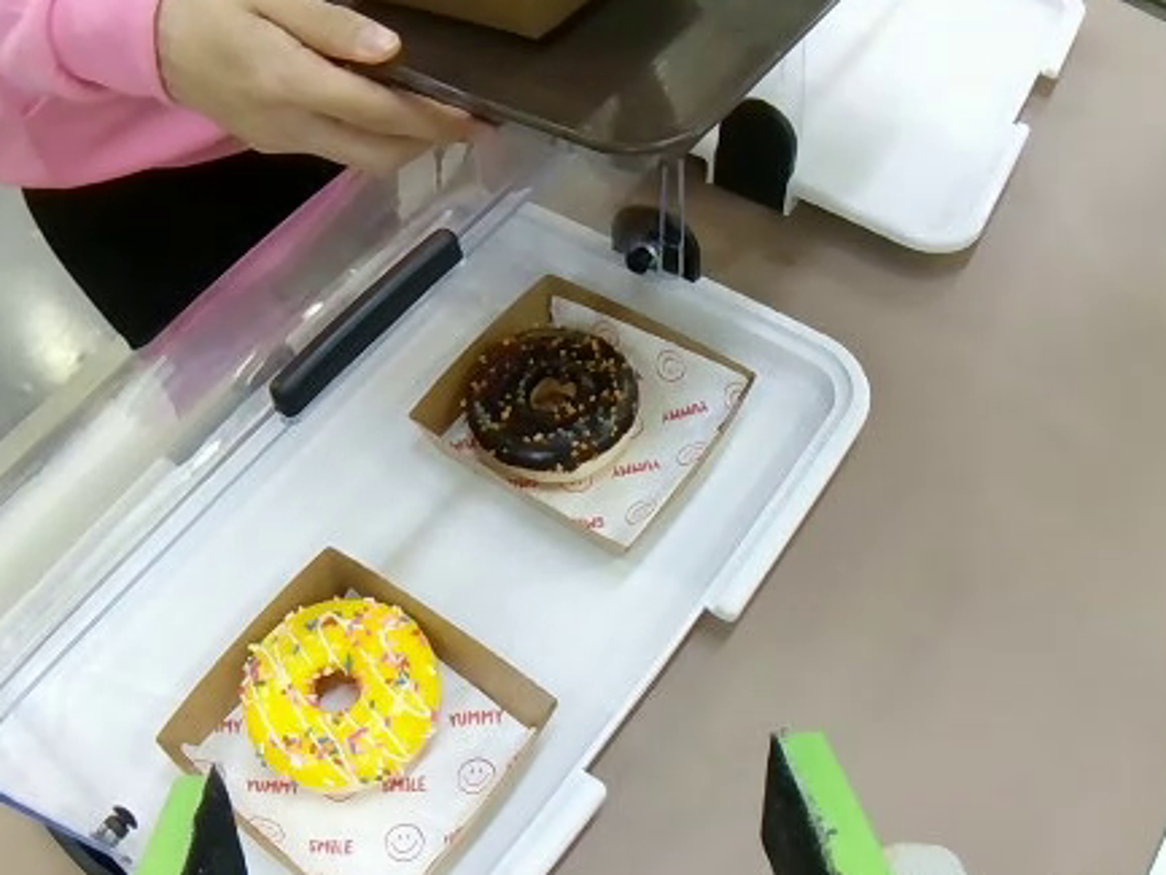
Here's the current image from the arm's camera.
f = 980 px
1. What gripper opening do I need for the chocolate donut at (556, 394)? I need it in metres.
Roughly 0.092 m.
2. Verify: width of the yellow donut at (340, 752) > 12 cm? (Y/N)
N.
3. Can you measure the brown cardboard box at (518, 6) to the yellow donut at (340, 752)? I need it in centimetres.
Roughly 33.7 cm.
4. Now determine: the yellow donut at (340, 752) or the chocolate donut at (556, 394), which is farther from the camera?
The chocolate donut.
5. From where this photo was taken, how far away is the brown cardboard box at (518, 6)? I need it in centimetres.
Roughly 38.7 cm.
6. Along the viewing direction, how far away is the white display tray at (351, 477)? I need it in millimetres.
Roughly 528 mm.
